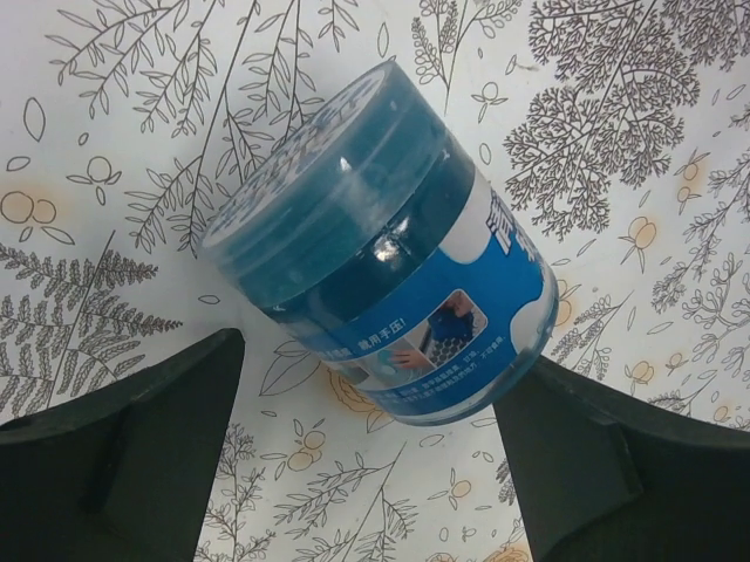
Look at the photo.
To bring the tool in line with the flowery table cover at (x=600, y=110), nudge it right.
The image puts the flowery table cover at a depth of 164 mm.
